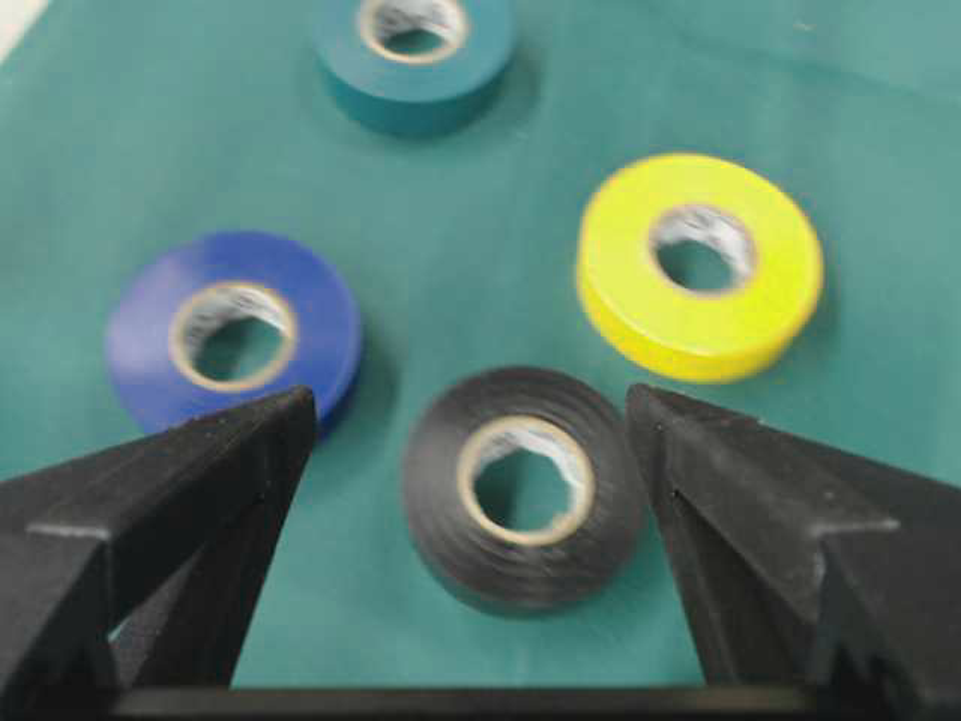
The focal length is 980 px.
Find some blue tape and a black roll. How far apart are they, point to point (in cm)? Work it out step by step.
Blue tape: at (171, 308), depth ≈ 28.9 cm
Black roll: at (542, 412), depth ≈ 27.7 cm
Difference across the image ≈ 11.3 cm
Depth difference = 28.9 - 27.7 = 1.2 cm
Distance = sqrt(difference across the image^2 + depth difference^2) = sqrt(11.3^2 + 1.2^2) = 11.4 cm
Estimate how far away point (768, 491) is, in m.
0.10
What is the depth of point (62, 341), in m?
0.30
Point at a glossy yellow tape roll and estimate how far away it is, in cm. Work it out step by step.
Pixel: (701, 337)
Edge pixels: (578, 255), (821, 282)
Apparent size = sqrt((821 - 578)^2 + (282 - 255)^2) = 244 px
Physical size ≈ 7.5 cm
Distance from the camera = focal length * physical size / apparent size = 980 * 7.5 / 244 = 30.1 cm
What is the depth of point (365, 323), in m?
0.31
